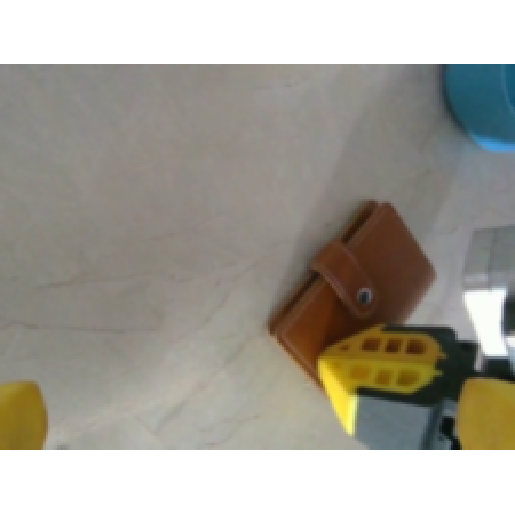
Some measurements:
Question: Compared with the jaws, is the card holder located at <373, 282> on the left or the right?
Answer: The answer is right.

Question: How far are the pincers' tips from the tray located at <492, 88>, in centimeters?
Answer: 26.4 cm, roughly.

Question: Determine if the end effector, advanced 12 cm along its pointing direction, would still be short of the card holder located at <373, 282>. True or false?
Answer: true

